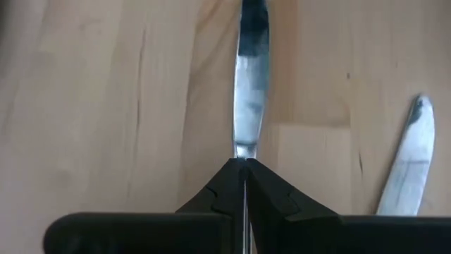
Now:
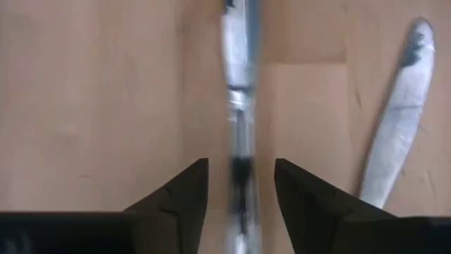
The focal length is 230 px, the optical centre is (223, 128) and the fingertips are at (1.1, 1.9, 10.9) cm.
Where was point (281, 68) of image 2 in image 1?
[285, 128]
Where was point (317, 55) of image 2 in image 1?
[321, 118]
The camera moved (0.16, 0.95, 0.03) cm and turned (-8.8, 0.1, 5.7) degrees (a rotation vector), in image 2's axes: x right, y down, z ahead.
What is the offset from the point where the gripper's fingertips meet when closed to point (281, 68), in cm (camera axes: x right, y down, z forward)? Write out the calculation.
Match in image 1: (285, 128)
Lens distortion: small
Without the rotation = (285, 128) rotated by (8.8, -0.1, -5.7) degrees = (283, 86)
Parallax in y = 86 - 68 = 18 px
Pixels from centre = 86 - 128 = -42 px
Depth = (focal length * move down - pixels from centre * move ahead) / parallax = (230 * 0.95 - (-42) * 0.03) / 18 = (218.5 - (-1.26)) / 18 = 219.76 / 18 = 12.2 cm
Right of the camera = (x - centre x) * depth / focal length = (281 - 223) * 12.2 / 230 = 3.1 cm
Down from the camera = (y - centre y) * depth / focal length = (68 - 128) * 12.2 / 230 = -3.2 cm
From the fingertips = (right, down, depth) - fingertips = (3.1, -3.2, 12.2) - (1.1, 1.9, 10.9) = (2.0, -5.1, 1.3) cm
Between the fingers? no
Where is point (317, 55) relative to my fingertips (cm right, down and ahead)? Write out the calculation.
Match in image 1: (321, 118)
Lens distortion: small
Without the rotation = (321, 118) rotated by (8.8, -0.1, -5.7) degrees = (319, 72)
Parallax in y = 72 - 55 = 17 px
Pixels from centre = 72 - 128 = -56 px
Depth = (focal length * move down - pixels from centre * move ahead) / parallax = (230 * 0.95 - (-56) * 0.03) / 17 = (218.5 - (-1.68)) / 17 = 220.18 / 17 = 13.0 cm
Right of the camera = (x - centre x) * depth / focal length = (317 - 223) * 13.0 / 230 = 5.3 cm
Down from the camera = (y - centre y) * depth / focal length = (55 - 128) * 13.0 / 230 = -4.1 cm
From the fingertips = (right, down, depth) - fingertips = (5.3, -4.1, 13.0) - (1.1, 1.9, 10.9) = (4.2, -6.0, 2.1) cm
Between the fingers? no
